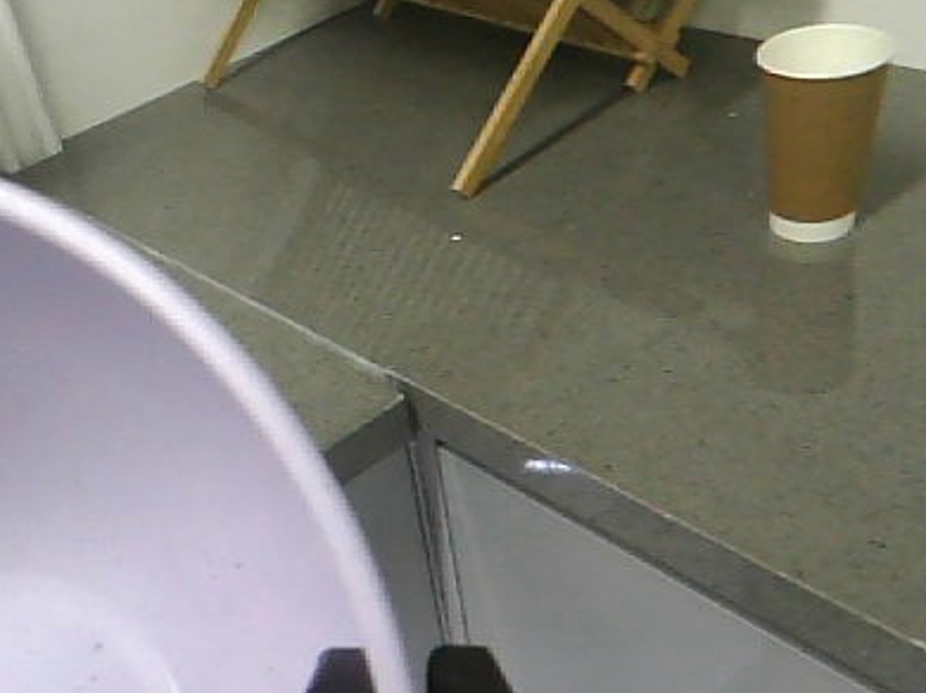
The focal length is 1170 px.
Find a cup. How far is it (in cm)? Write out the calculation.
Location: (825, 72)
Edges: (825, 24), (825, 240)
Span in pixels = 240 - 24 = 216 px
Actual span ≈ 15.4 cm
Distance = focal length × actual span / span in pixels = 1170 × 15.4 / 216 = 83.4 cm
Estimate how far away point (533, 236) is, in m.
0.948
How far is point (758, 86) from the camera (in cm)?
109.8
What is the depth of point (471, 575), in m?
0.917
